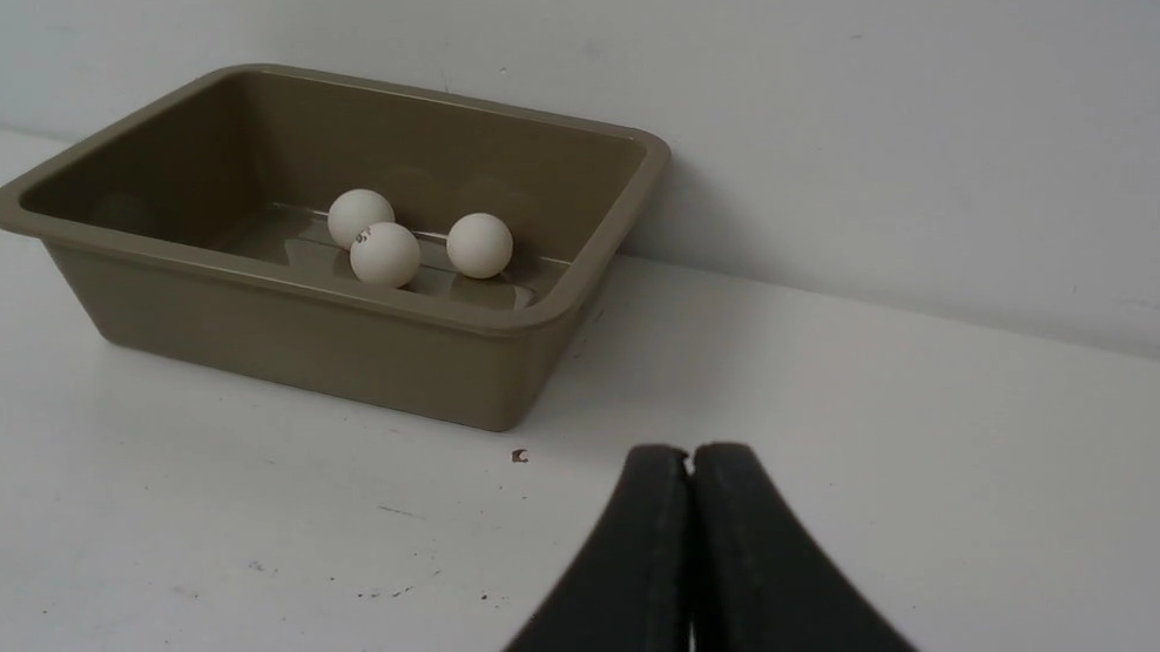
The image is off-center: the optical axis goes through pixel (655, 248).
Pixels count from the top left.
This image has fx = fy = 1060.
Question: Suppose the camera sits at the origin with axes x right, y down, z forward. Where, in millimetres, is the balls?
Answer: (-159, 5, 628)

